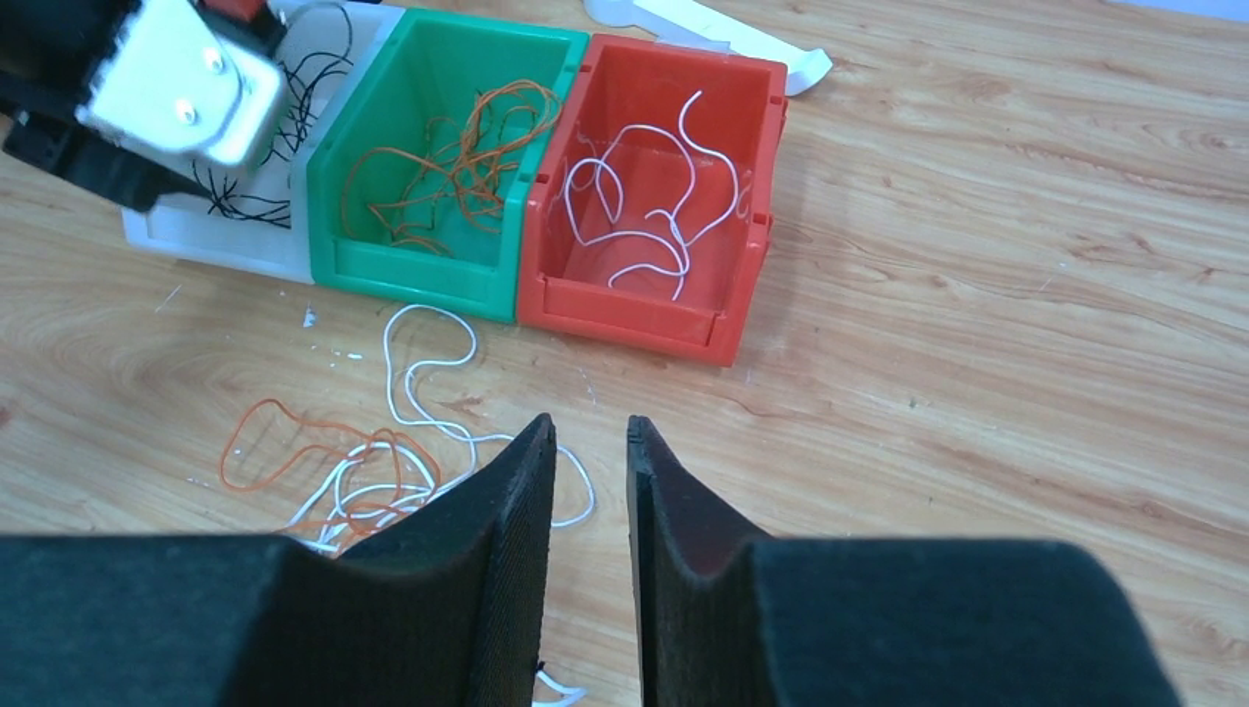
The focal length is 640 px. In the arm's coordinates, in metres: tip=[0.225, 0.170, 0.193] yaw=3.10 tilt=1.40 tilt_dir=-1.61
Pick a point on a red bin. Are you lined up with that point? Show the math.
Red bin: pixel (648, 315)
Spot straight below the gripper: (612, 582)
Gap right in the picture ≈ 0.020 m
Gap up in the picture ≈ 0.125 m
Picture right, in the arm's axes = (cos(yaw), sin(yaw)) = (cos(3.10), sin(3.10)) = (-0.999, 0.042)
Picture up, in the arm's axes = (-sin(yaw), cos(yaw)) = (-0.042, -0.999)
Move = gap right × picture right + gap up × picture up = 0.020 × (-0.999, 0.042) + 0.125 × (-0.042, -0.999) = (-0.025, -0.124) m
New position = tip + move = (0.225, 0.170) + (-0.025, -0.124) = (0.200, 0.046) m
Distance to move = √((-0.025)² + (-0.124)²) = 0.126 m
Lined up (within 0.02 m)? 0.126 ≥ 0.02, so no
